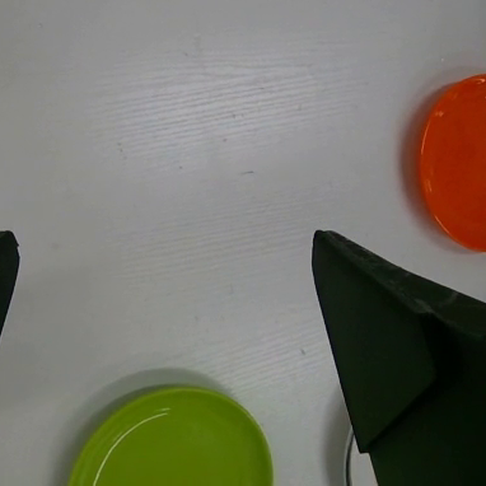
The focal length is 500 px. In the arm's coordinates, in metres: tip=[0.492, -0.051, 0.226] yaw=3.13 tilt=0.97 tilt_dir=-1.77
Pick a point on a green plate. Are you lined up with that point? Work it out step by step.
Green plate: at (178, 435)
Where the gripper would land, going straight down: (96, 226)
Offset right in the picture ≈ 0.059 m
Offset up in the picture ≈ -0.150 m
Picture right, in the arm's axes = (cos(yaw), sin(yaw)) = (cos(3.13), sin(3.13)) = (-1.000, 0.012)
Picture up, in the arm's axes = (-sin(yaw), cos(yaw)) = (-0.012, -1.000)
Move = offset right * picture right + offset up * picture up = 0.059 * (-1.000, 0.012) + (-0.150) * (-0.012, -1.000) = (-0.057, 0.151) m
New position = tip + move = (0.492, -0.051) + (-0.057, 0.151) = (0.435, 0.100) m
Distance to move = sqrt((-0.057)^2 + 0.151^2) = 0.161 m
Lined up (within 0.02 m)? 0.161 >= 0.02, so no
